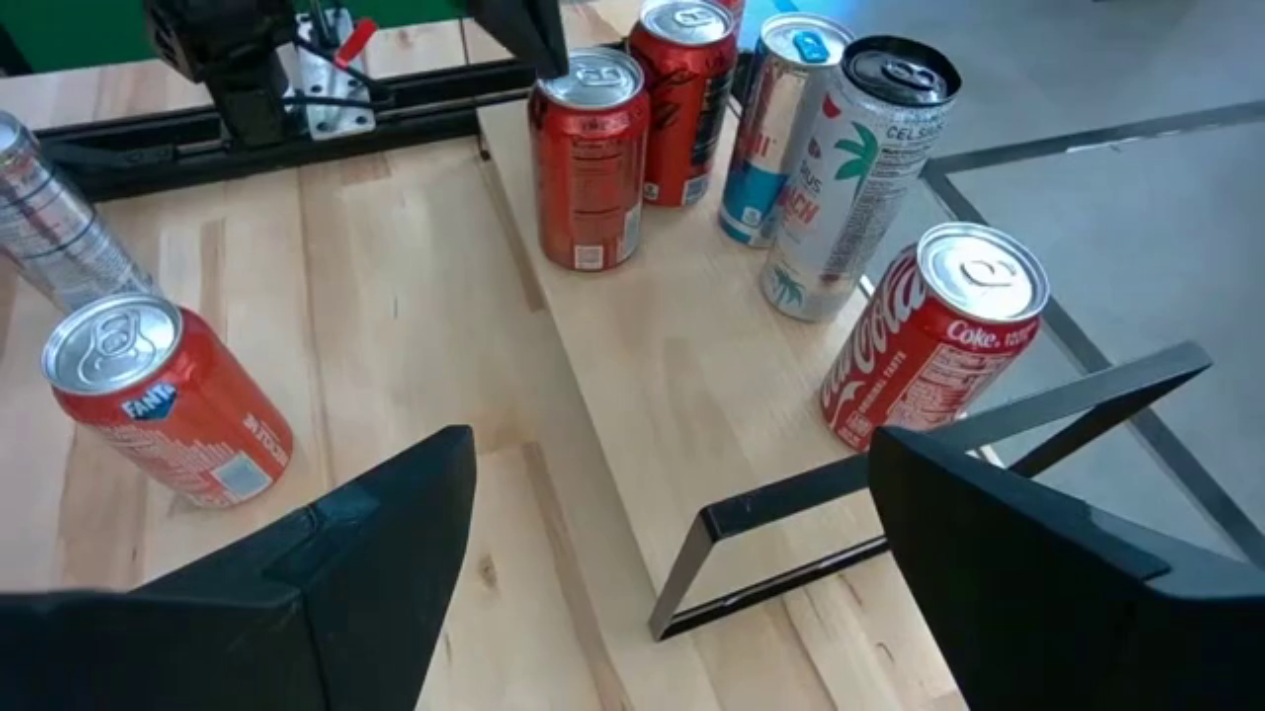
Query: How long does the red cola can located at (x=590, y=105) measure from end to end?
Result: The longest side of the red cola can located at (x=590, y=105) is approximately 12.4 centimeters.
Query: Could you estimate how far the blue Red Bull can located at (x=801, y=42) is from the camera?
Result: The blue Red Bull can located at (x=801, y=42) sits 33.3 centimeters from the camera.
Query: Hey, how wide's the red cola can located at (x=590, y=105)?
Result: For the red cola can located at (x=590, y=105), the width is 5.8 centimeters.
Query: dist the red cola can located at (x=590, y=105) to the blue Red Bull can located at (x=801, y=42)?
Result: The segment joining the red cola can located at (x=590, y=105) and the blue Red Bull can located at (x=801, y=42) has a length of 11.8 centimeters.
